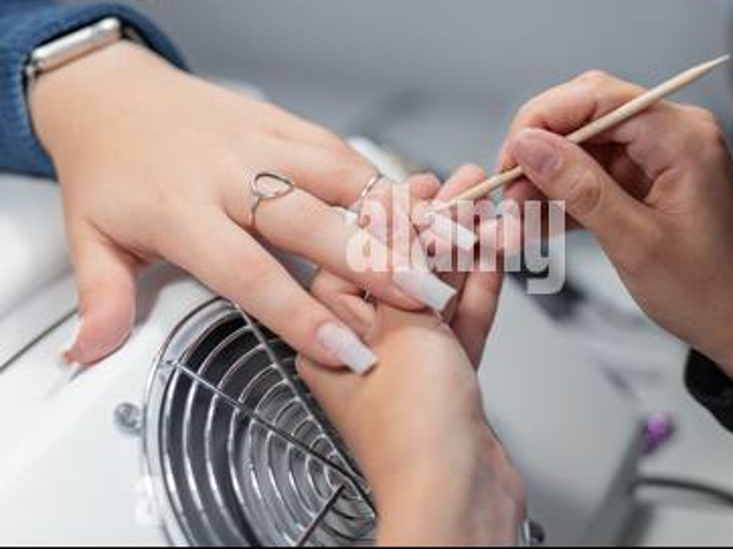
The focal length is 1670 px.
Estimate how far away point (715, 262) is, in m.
0.619
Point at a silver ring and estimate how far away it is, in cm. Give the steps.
Pixel: (266, 191)
Endpoints: (250, 225), (280, 175)
Apparent size = √((280 - 250)² + (225 - 175)²) = 58 px
True size ≈ 2.2 cm
Depth = focal length × true size / apparent size = 1670 × 2.2 / 58 = 63.3 cm
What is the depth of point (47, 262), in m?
0.620
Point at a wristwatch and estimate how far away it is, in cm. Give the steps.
Pixel: (75, 47)
Endpoints: (25, 69), (128, 27)
Apparent size = √((128 - 25)² + (69 - 27)²) = 111 px
True size ≈ 4.5 cm
Depth = focal length × true size / apparent size = 1670 × 4.5 / 111 = 67.7 cm
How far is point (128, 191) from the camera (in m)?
0.612
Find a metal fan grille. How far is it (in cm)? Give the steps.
Pixel: (246, 442)
Endpoints: (173, 333), (320, 545)
Apparent size = √((320 - 173)² + (545 - 333)²) = 258 px
True size ≈ 9.1 cm
Depth = focal length × true size / apparent size = 1670 × 9.1 / 258 = 58.9 cm
